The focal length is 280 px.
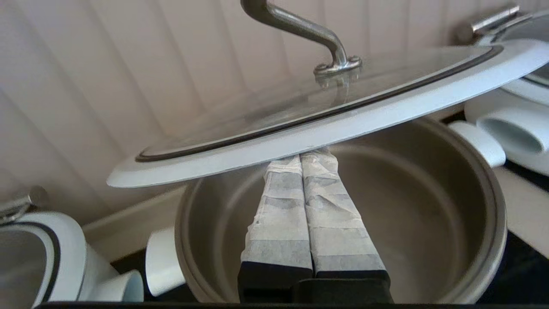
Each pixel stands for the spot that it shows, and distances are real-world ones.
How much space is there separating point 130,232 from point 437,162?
463 mm

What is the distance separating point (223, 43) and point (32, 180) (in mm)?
351

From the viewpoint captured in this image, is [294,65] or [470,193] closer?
[470,193]

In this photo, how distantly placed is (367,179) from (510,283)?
0.600 ft

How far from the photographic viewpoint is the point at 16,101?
35.2 centimetres

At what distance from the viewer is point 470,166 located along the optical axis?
0.27m

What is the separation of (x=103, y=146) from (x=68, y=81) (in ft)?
0.34

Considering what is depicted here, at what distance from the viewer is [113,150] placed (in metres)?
0.43

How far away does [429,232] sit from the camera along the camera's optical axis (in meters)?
0.31

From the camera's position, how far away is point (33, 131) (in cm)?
37.7

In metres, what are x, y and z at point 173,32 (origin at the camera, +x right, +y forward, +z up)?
(-0.132, 0.361, 0.164)

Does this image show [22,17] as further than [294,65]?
No

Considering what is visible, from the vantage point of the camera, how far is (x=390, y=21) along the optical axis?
44.0 centimetres

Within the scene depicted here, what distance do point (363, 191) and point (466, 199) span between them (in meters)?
0.13

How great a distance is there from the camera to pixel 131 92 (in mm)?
387

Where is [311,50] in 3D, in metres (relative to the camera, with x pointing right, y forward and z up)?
(0.056, 0.429, 0.166)

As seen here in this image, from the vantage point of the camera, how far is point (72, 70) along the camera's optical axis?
0.35 metres

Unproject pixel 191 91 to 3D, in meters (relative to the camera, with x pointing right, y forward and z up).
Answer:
(-0.122, 0.411, 0.099)

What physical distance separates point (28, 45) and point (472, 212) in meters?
0.51

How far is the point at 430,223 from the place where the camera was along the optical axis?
0.32 meters
